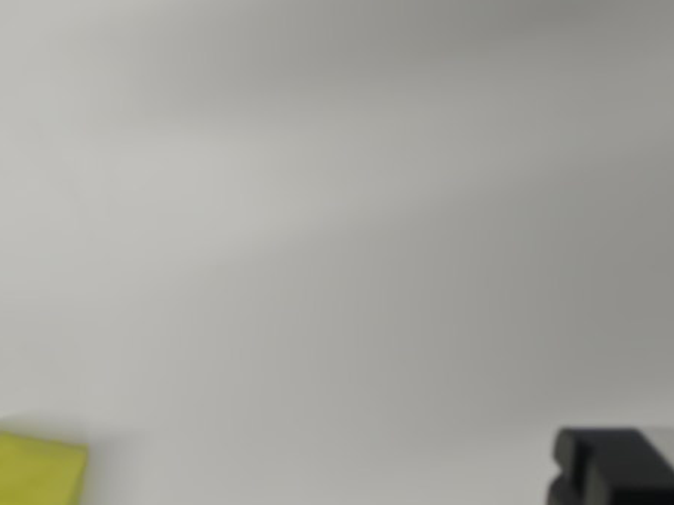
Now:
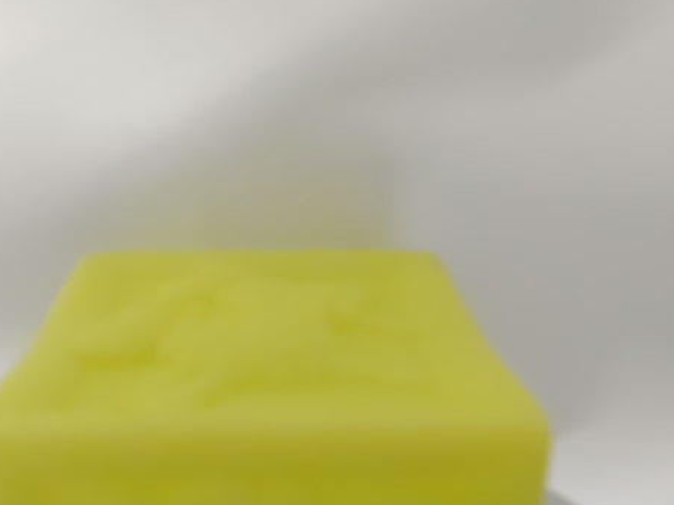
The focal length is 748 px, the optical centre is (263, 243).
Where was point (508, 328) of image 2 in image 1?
[114, 489]
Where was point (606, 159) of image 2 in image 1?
[152, 440]
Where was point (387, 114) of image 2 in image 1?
[78, 411]
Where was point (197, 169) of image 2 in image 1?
[9, 415]
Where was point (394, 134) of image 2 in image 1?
[80, 418]
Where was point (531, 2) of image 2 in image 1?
[130, 387]
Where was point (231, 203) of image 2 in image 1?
[19, 428]
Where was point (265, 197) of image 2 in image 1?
[32, 429]
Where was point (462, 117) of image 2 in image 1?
[104, 417]
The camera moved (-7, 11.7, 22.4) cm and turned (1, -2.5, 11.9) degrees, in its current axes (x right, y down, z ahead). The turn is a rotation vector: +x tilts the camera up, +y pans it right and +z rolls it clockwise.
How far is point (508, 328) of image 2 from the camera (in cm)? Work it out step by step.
Same point in image 1: (114, 489)
Lens distortion: small
Without the rotation = (114, 489) rotated by (-1, 2.5, -11.9) degrees = (202, 524)
Disparity in x = 202 − 508 = -306 px
Pixels from centre = 202 − 263 = -61 px
Depth = (focal length × move right − pixels from centre × move ahead) / disparity = (748 × (-7) − (-61) × 22.4) / (-306) = (-5236 − (-1366.4)) / (-306) = -3869.6 / (-306) = 12.6 cm
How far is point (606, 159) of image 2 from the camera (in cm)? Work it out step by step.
Same point in image 1: (152, 440)
Lens distortion: small
Without the rotation = (152, 440) rotated by (-1, 2.5, -11.9) degrees = (229, 468)
Disparity in x = 229 − 606 = -377 px
Pixels from centre = 229 − 263 = -34 px
Depth = (focal length × move right − pixels from centre × move ahead) / disparity = (748 × (-7) − (-34) × 22.4) / (-377) = (-5236 − (-761.6)) / (-377) = -4474.4 / (-377) = 11.9 cm
